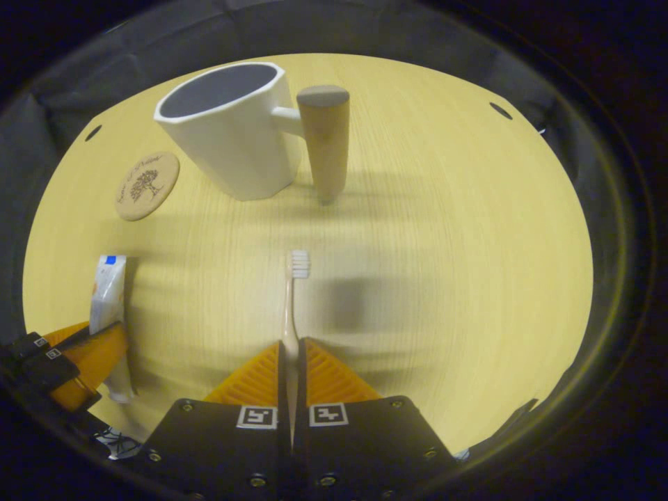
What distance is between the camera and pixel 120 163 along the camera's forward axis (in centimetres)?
18.0

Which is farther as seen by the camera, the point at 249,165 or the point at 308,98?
the point at 249,165

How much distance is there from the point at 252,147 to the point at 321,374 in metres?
0.147

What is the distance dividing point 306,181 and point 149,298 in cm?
17.6

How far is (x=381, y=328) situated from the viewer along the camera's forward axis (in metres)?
0.156

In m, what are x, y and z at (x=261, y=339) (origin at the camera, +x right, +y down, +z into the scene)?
(-0.050, 0.072, 0.146)

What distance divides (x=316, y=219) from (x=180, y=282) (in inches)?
4.85

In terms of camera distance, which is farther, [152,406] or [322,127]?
[152,406]

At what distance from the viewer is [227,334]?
14.4 cm

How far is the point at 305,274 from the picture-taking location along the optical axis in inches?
6.31

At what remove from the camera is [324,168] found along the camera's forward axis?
0.126 meters

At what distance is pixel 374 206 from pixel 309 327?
117mm

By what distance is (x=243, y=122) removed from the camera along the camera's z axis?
9.3 cm

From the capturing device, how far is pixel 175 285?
0.149m

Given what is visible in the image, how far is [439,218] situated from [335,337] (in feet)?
0.464

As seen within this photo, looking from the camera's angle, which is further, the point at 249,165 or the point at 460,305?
the point at 460,305

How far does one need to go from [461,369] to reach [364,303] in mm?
118

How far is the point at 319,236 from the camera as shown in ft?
0.559

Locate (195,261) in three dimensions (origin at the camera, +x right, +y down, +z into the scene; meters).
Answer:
(-0.108, 0.008, 0.156)

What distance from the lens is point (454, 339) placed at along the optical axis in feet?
0.519

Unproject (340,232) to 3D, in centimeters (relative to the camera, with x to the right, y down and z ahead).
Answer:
(0.5, -1.6, 17.3)
